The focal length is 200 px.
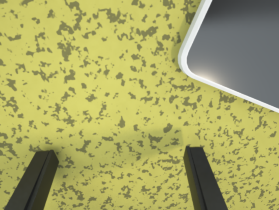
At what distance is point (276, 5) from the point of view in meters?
0.085

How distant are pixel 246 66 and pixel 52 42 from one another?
0.090 metres

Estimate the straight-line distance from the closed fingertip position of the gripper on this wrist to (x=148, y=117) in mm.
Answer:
24

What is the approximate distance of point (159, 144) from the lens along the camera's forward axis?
112mm

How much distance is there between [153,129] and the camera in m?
0.108

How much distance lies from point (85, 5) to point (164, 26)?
36mm

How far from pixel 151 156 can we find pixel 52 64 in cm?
7.2

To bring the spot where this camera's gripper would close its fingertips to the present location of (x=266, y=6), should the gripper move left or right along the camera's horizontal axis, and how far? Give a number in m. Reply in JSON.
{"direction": "right", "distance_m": 0.065}

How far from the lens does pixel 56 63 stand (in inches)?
3.53

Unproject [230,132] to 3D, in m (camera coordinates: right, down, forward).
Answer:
(0.054, 0.016, 0.115)

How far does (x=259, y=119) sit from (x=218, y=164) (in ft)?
0.118

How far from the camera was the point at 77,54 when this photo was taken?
0.294 ft

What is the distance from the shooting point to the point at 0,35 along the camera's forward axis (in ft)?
0.272

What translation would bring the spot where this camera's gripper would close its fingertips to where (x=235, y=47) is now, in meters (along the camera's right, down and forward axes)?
(0.054, -0.052, -0.014)

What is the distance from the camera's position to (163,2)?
0.283 ft

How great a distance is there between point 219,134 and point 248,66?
0.138 ft

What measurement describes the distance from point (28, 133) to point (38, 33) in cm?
5.0

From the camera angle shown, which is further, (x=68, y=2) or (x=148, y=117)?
(x=148, y=117)

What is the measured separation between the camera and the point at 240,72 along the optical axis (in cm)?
9.4

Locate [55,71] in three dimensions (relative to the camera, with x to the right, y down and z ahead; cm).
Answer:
(-3.9, -1.6, 9.1)

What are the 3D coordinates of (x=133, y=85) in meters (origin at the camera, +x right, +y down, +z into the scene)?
(-0.003, -0.010, 0.098)

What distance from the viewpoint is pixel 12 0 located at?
7.9 cm
